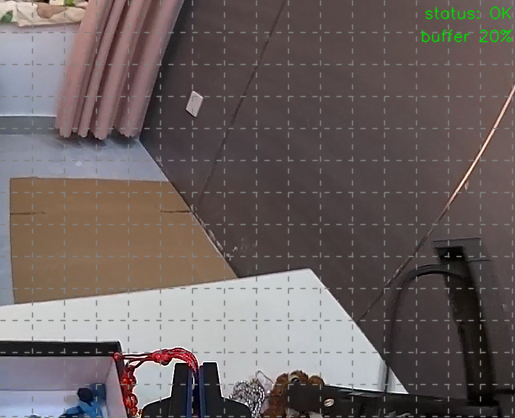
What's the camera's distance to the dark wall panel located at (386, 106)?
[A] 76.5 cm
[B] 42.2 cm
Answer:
A
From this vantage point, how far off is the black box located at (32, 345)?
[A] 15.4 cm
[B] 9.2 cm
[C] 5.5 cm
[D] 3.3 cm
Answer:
A
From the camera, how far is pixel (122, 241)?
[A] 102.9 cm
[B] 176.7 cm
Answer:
A
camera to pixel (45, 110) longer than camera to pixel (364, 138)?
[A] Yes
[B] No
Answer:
A
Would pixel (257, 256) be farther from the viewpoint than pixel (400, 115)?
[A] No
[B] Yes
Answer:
B
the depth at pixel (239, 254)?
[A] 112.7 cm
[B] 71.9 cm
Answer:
A
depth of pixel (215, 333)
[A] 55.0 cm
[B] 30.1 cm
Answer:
B
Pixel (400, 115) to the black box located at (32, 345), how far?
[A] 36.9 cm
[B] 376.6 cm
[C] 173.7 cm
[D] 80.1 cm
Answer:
D
